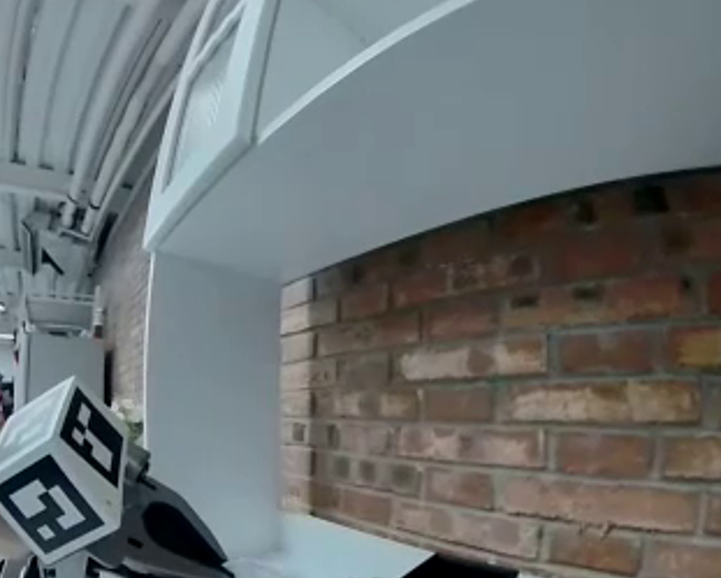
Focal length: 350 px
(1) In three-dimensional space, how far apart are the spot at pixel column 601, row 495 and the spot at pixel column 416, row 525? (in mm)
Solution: 268
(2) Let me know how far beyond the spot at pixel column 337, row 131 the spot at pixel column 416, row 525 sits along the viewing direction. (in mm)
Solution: 113
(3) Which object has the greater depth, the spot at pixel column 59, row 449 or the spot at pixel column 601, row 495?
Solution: spot at pixel column 601, row 495
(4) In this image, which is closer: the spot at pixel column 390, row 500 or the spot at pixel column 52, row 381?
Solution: spot at pixel column 390, row 500
